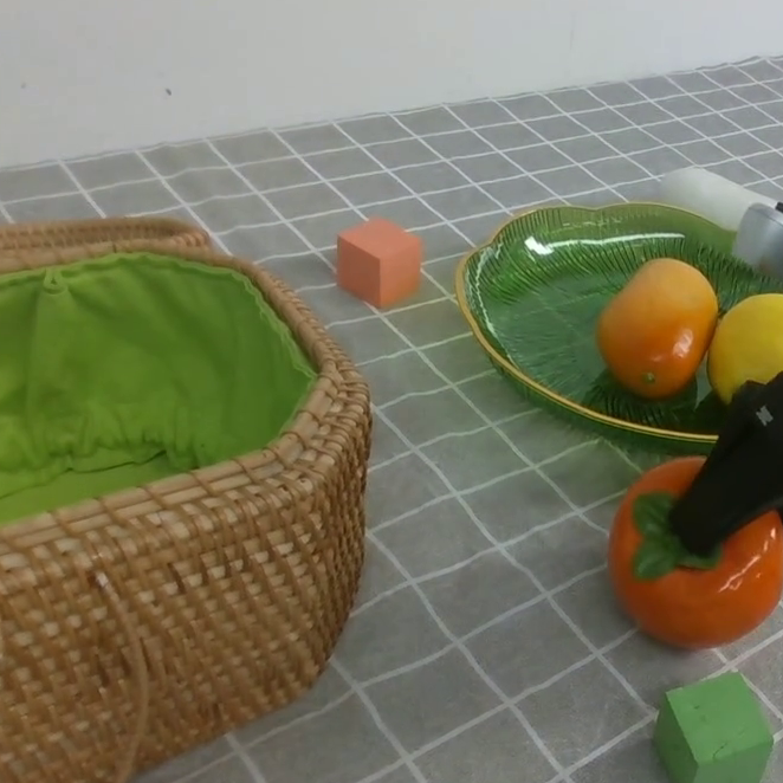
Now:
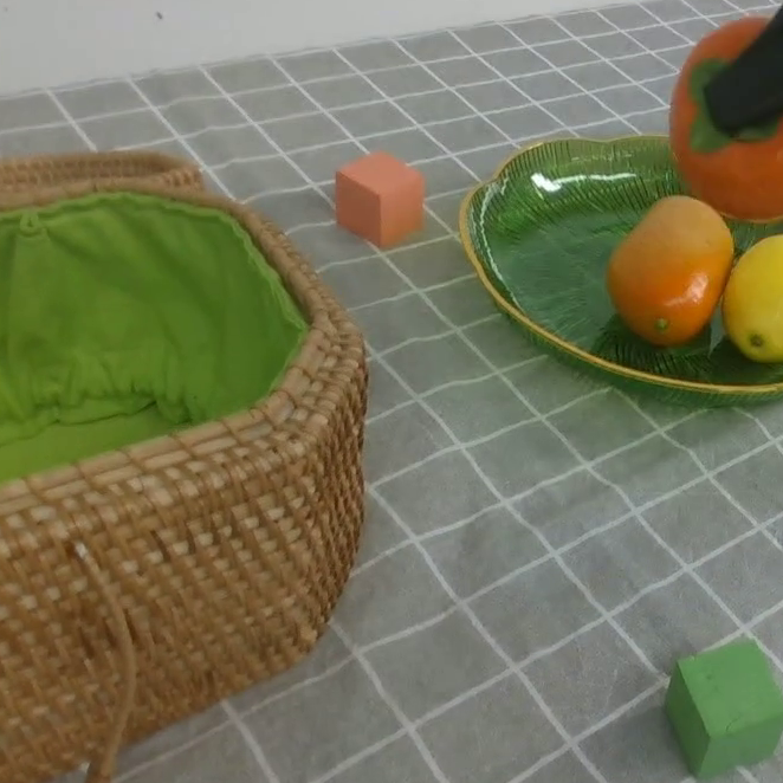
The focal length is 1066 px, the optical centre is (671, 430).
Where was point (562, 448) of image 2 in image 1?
[554, 496]
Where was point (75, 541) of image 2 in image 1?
[96, 571]
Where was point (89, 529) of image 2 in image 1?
[110, 560]
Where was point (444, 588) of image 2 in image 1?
[440, 627]
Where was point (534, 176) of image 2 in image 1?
[527, 241]
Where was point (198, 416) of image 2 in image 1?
[206, 463]
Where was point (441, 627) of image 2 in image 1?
[438, 664]
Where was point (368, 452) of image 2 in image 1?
[369, 497]
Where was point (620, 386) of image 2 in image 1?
[610, 437]
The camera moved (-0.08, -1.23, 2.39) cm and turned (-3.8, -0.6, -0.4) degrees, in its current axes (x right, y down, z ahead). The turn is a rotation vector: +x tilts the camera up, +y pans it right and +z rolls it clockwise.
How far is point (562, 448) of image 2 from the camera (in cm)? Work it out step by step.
Match in image 1: (554, 496)
Lens distortion: small
Without the rotation = (554, 496) rotated by (3.8, 0.6, 0.4) degrees = (565, 424)
Parallax in y = 424 - 448 = -24 px
Pixels from centre = 424 - 430 = -6 px
Depth = (focal length * move down - pixels from centre * move ahead) / parallax = (1066 * (-1.23) - (-6) * 2.39) / (-24) = (-1311.18 - (-14.34)) / (-24) = -1296.84 / (-24) = 54.0 cm
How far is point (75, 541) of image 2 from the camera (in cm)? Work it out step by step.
Match in image 1: (96, 571)
Lens distortion: small
Without the rotation = (96, 571) rotated by (3.8, 0.6, 0.4) degrees = (113, 495)
Parallax in y = 495 - 541 = -46 px
Pixels from centre = 495 - 430 = 65 px
Depth = (focal length * move down - pixels from centre * move ahead) / parallax = (1066 * (-1.23) - 65 * 2.39) / (-46) = (-1311.18 - 155.35) / (-46) = -1466.53 / (-46) = 31.9 cm
